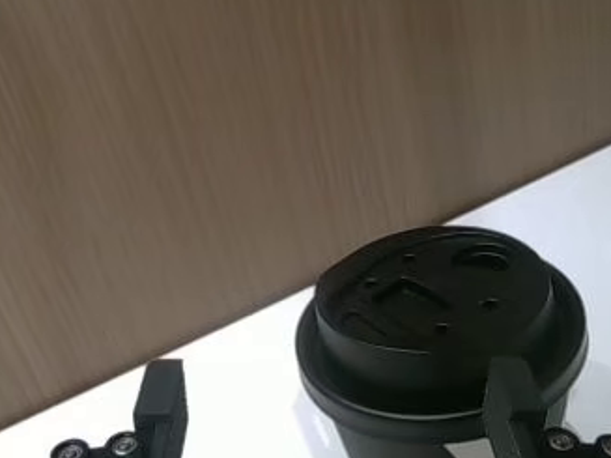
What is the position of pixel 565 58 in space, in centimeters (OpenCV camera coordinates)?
(16.1, -10.5, 45.3)

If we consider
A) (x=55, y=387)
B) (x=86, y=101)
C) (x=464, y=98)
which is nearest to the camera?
(x=86, y=101)

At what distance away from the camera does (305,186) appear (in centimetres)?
40.5

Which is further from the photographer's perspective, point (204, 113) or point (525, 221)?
point (525, 221)

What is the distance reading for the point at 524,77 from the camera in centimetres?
44.4

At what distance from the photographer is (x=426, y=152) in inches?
17.08

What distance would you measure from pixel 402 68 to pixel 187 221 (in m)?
0.144

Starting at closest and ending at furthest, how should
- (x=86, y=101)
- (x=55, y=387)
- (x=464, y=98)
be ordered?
(x=86, y=101) → (x=55, y=387) → (x=464, y=98)

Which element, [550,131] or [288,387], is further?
[550,131]

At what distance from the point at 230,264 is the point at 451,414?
230mm

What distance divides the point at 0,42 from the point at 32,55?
0.045 ft

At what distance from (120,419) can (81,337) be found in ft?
0.158

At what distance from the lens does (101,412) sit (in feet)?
1.223

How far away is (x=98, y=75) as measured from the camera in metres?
0.333

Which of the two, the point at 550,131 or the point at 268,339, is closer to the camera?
the point at 268,339

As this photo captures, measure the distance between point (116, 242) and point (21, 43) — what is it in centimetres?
10.5

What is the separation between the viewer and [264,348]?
0.387m

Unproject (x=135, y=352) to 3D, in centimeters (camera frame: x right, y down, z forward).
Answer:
(-9.2, 6.7, 39.8)

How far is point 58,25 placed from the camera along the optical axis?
12.52 inches

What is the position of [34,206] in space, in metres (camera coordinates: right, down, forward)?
(-0.126, -0.011, 0.343)

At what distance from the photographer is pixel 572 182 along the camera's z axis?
455 millimetres

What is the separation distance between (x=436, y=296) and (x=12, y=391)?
25.5 centimetres

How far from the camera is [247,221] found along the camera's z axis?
0.398m
